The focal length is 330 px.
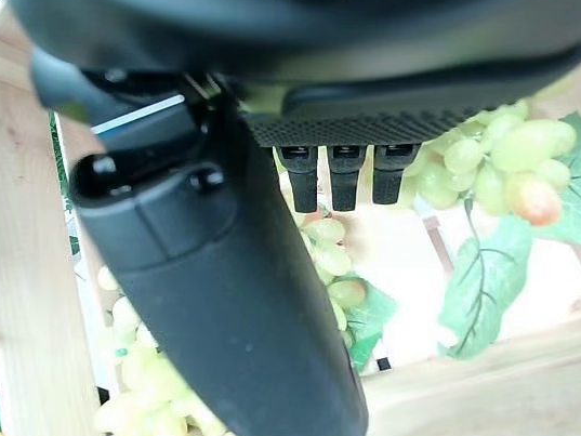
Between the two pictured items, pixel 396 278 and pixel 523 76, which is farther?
pixel 396 278

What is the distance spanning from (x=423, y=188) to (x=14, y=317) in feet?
0.99

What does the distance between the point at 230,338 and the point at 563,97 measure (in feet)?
0.82

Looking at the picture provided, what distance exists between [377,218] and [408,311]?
2.80 inches

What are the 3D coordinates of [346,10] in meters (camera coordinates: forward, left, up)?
(0.042, -0.007, 0.026)

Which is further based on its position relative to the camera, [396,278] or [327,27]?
[396,278]

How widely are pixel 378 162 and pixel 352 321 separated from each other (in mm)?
139

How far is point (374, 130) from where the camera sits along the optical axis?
75 mm

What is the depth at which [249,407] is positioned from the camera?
7.0 cm

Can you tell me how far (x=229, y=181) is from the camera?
0.05 m

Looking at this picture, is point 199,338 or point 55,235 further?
point 55,235

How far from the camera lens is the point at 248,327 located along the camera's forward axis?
60mm

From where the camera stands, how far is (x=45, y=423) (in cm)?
23.2

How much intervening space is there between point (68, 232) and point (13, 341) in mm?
104

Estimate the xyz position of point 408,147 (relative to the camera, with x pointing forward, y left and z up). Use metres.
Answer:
(0.121, -0.044, 0.026)

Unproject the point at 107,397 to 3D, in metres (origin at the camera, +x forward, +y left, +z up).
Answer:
(0.268, 0.150, -0.148)

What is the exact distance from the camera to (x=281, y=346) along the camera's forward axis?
0.212 ft

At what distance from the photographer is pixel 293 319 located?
65 mm

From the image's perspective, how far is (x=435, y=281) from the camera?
0.723 feet

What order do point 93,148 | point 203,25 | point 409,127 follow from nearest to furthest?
point 203,25
point 409,127
point 93,148

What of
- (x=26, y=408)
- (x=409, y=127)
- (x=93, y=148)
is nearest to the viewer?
(x=409, y=127)

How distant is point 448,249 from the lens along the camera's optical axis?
0.22 meters
